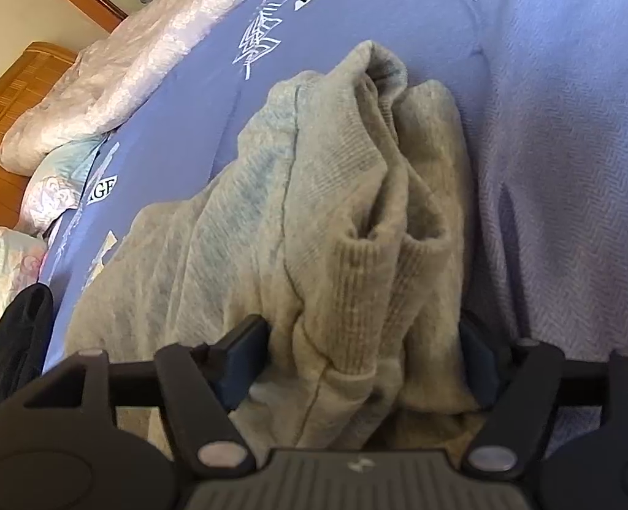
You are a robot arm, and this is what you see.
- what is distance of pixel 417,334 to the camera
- About 117 mm
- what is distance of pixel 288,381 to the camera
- About 122 mm
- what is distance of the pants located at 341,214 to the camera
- About 123 mm
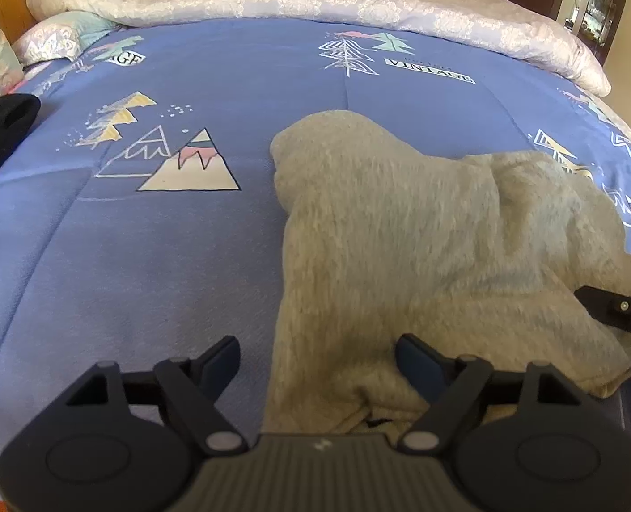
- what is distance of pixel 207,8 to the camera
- About 637 mm
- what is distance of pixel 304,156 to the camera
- About 176 mm
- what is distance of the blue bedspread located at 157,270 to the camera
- About 202 mm
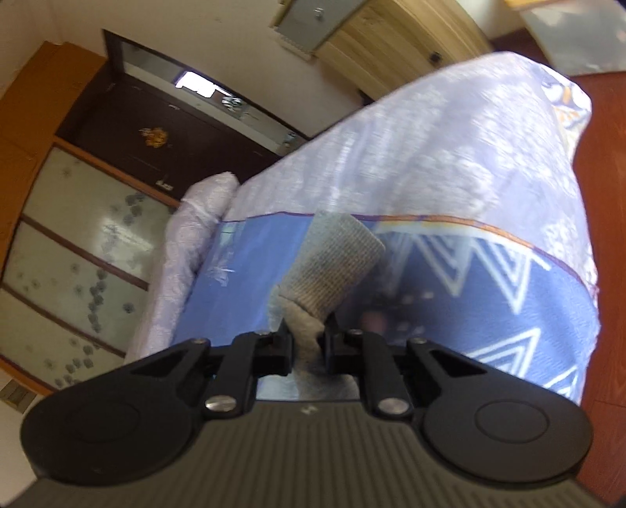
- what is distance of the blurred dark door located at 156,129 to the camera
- About 2310 mm
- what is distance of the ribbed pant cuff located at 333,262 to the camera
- About 128 mm
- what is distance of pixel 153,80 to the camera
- About 2299 mm
